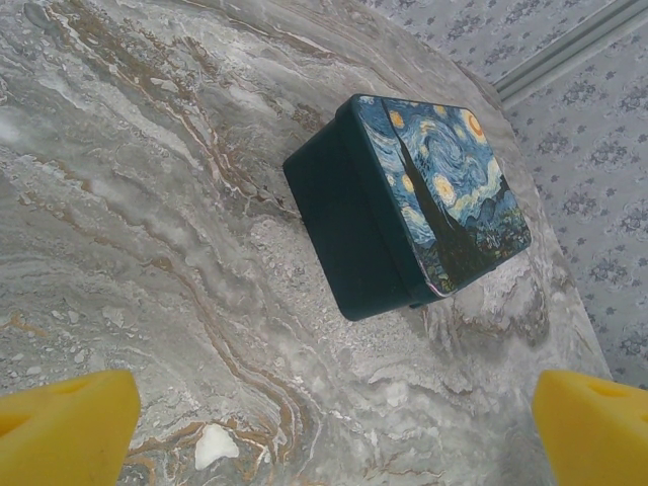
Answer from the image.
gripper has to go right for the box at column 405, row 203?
yes
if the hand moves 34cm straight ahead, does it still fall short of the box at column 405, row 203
no
